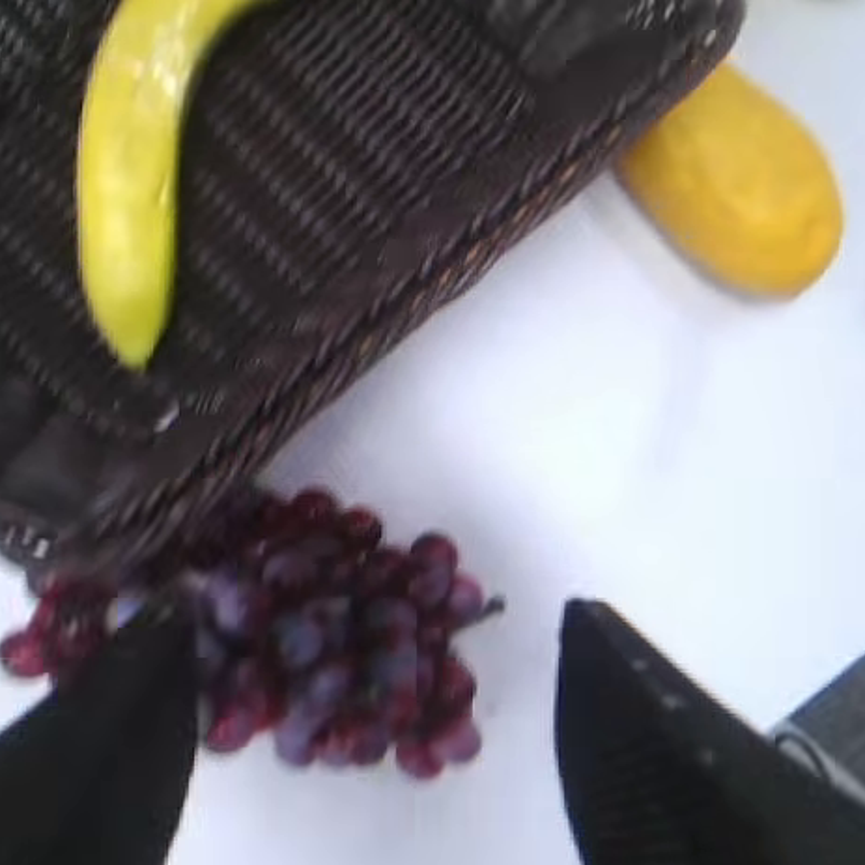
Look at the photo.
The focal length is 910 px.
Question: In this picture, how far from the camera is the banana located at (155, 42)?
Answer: The camera is 12.4 inches from the banana located at (155, 42).

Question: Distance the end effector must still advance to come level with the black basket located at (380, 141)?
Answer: It's 10.0 inches.

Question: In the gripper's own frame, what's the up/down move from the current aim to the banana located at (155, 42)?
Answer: A correction of 3.3 inches up.

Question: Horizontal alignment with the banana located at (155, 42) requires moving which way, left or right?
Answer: Easy: left.

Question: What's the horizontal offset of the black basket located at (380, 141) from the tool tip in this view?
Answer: It comes to 0.1 inches right.

